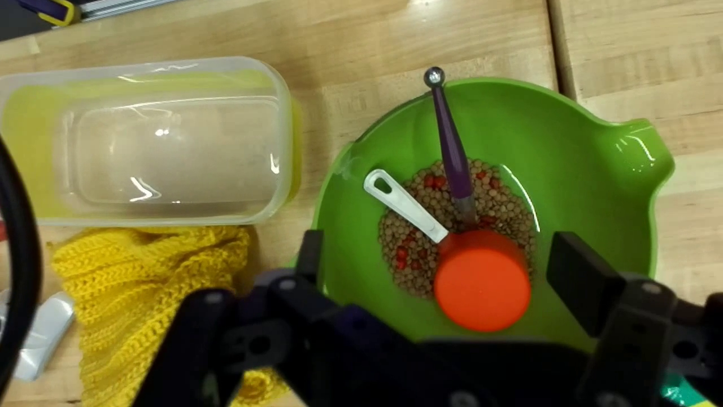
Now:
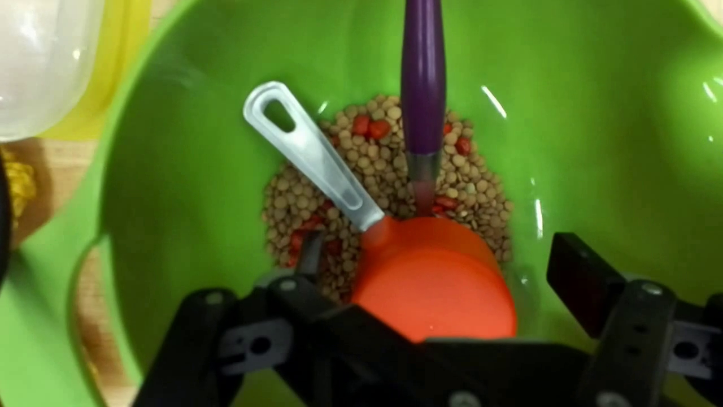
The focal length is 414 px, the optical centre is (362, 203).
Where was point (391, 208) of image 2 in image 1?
[454, 226]
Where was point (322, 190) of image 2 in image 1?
[411, 221]
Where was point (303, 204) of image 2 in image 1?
[401, 231]
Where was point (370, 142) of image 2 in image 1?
[436, 190]
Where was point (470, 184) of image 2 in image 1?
[502, 206]
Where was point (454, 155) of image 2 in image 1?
[489, 190]
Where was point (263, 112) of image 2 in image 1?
[374, 185]
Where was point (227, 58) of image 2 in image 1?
[356, 166]
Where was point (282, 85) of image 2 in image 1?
[382, 169]
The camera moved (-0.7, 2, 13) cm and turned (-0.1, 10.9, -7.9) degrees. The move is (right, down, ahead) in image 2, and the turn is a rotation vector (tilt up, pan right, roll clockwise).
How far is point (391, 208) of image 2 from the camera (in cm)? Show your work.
In image 1: (454, 226)
Lens distortion: small
Corrected for the turn = (454, 226) rotated by (0.1, -10.9, 7.9) degrees = (370, 232)
Shift in y = 232 - 208 = 24 px
Pixels from centre = 232 - 203 = 29 px
Depth = (focal length * move down - pixels from centre * move ahead) / shift = (414 * 2 - 29 * 13) / 24 = (828 - 377) / 24 = 451 / 24 = 18.8 cm
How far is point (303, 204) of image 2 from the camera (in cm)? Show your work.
In image 1: (401, 231)
Lens distortion: small
Corrected for the turn = (401, 231) rotated by (0.1, -10.9, 7.9) degrees = (318, 230)
Shift in y = 230 - 204 = 26 px
Pixels from centre = 230 - 203 = 27 px
Depth = (focal length * move down - pixels from centre * move ahead) / shift = (414 * 2 - 27 * 13) / 26 = (828 - 351) / 26 = 477 / 26 = 18.3 cm
